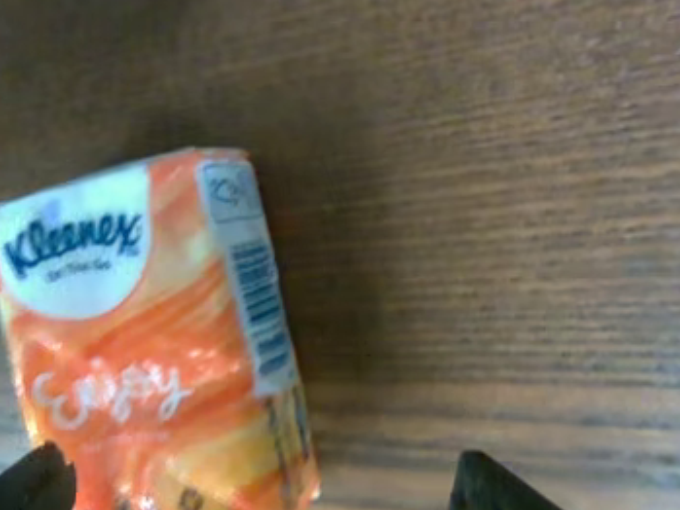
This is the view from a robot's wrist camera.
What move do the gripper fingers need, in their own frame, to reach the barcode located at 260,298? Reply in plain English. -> 0.0cm to the right, 1.3cm up and 3.2cm forward.
